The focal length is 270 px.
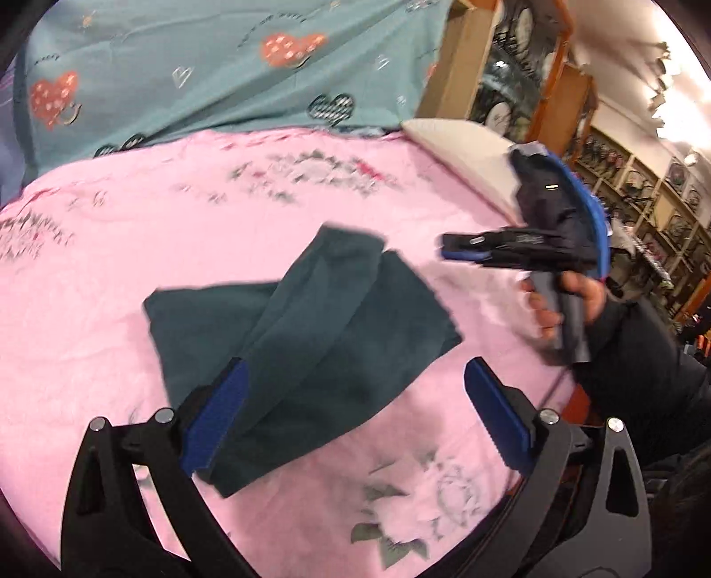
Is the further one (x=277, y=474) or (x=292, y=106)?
(x=292, y=106)

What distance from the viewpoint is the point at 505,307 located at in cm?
34.1

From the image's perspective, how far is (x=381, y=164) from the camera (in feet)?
2.122

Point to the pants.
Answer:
(306, 338)

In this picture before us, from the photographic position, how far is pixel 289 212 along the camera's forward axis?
383mm

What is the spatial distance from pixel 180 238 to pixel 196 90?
0.410 meters

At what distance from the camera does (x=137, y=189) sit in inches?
13.34

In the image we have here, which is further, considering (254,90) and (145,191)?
(254,90)

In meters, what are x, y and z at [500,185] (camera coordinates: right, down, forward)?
(0.357, -0.239, 0.579)

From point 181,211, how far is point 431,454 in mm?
422

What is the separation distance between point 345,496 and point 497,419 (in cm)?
13.2

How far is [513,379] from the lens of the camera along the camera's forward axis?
0.246 m

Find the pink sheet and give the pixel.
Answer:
(111,249)

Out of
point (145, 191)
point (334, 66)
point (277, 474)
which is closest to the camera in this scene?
point (277, 474)

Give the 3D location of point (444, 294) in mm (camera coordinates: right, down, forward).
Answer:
(111, 16, 330)

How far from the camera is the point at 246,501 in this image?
0.416 feet

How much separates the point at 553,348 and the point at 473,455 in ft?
0.701

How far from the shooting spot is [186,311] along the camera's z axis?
19.2 cm

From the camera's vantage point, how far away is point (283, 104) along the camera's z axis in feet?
1.865
